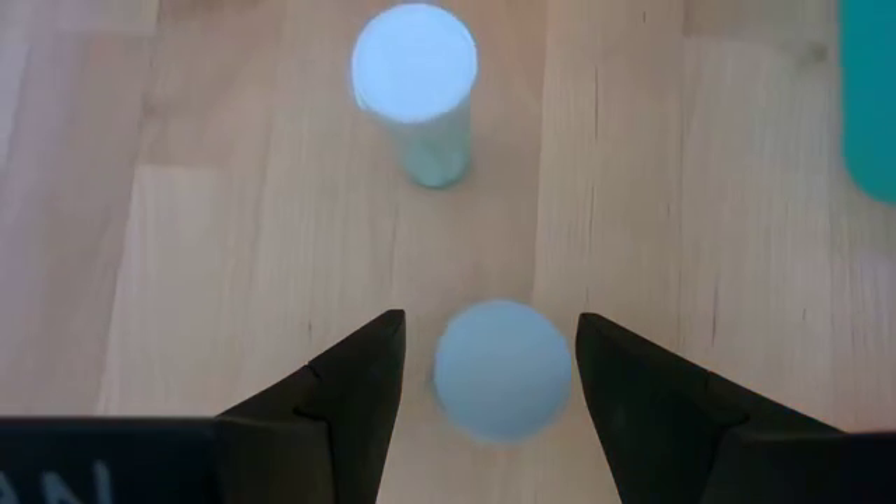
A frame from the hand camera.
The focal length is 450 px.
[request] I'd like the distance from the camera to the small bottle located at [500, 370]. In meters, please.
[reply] 0.09
